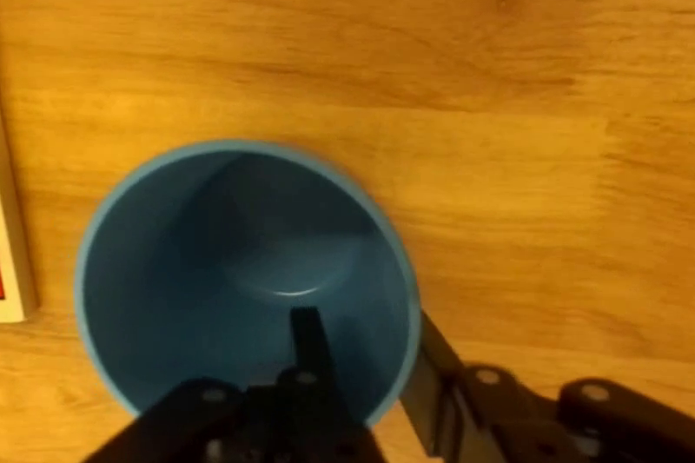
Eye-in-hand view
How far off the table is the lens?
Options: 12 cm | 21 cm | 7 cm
21 cm

